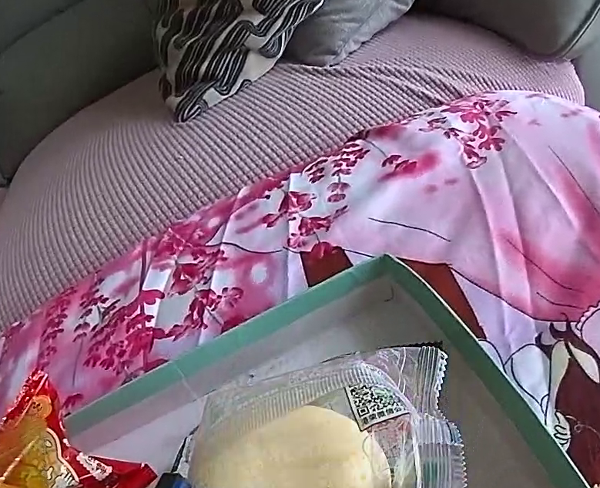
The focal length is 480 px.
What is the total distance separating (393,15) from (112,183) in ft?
1.220

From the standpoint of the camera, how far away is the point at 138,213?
1.346 feet

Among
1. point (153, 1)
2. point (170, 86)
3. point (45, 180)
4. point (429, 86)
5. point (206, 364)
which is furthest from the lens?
point (153, 1)

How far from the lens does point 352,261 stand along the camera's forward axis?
28.4 cm

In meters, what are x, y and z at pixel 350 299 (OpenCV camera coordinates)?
(0.026, 0.028, 0.239)

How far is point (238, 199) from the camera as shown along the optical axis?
37.0 cm

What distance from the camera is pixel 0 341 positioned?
0.348 metres

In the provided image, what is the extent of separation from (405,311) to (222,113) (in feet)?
1.090

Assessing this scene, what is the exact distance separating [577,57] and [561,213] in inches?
14.13

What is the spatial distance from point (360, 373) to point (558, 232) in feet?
0.641

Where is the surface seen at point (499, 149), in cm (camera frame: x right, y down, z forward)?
(14.5, -7.6, 32.6)

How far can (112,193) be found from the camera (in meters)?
0.448

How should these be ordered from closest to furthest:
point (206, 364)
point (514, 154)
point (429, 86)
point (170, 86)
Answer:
point (206, 364) → point (514, 154) → point (429, 86) → point (170, 86)

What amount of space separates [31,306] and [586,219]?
0.438 metres

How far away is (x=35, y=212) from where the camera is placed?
1.636 feet

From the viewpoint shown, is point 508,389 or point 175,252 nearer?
point 508,389

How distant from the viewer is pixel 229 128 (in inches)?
18.11

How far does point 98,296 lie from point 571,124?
0.392m

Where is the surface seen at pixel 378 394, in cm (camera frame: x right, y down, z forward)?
(1.9, 3.5, 10.8)

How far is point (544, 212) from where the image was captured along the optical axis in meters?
0.265

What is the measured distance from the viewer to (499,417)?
0.172 m

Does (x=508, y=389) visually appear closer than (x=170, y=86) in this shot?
Yes

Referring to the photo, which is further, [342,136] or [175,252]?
[342,136]
